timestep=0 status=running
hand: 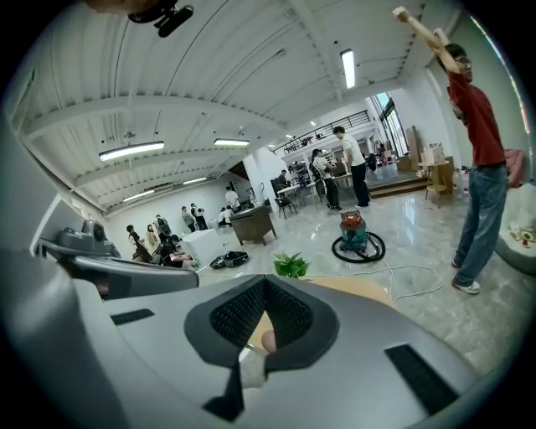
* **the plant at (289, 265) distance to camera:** 54 cm.
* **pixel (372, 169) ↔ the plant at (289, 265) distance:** 564 cm.
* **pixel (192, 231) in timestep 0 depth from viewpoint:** 539 cm.
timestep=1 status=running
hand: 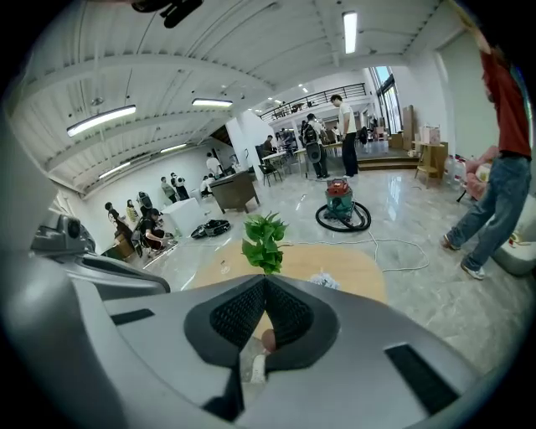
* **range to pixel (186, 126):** 348 cm.
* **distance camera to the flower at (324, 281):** 39 cm.
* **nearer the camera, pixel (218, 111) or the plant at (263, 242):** The plant at (263, 242).
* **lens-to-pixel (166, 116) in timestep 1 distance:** 230 cm.
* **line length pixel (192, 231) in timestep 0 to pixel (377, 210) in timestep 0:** 663 cm.
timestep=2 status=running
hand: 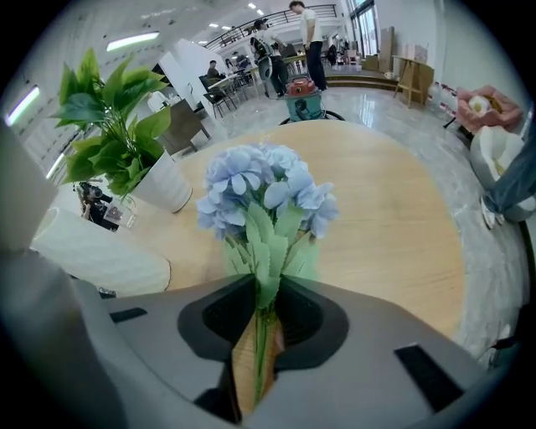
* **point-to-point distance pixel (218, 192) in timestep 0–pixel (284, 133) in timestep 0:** 409 cm.
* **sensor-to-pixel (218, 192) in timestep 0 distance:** 610 cm.
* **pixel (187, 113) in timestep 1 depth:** 275 cm.
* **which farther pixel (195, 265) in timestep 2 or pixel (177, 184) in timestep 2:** Pixel (177, 184) in timestep 2.
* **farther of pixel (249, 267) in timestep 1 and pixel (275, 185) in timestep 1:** Pixel (275, 185) in timestep 1.
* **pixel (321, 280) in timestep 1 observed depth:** 39 cm.
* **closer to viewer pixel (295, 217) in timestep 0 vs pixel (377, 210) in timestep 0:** Pixel (377, 210) in timestep 0.
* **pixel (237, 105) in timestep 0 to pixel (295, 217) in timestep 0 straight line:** 313 cm.
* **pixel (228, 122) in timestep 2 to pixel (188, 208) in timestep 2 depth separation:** 181 cm.
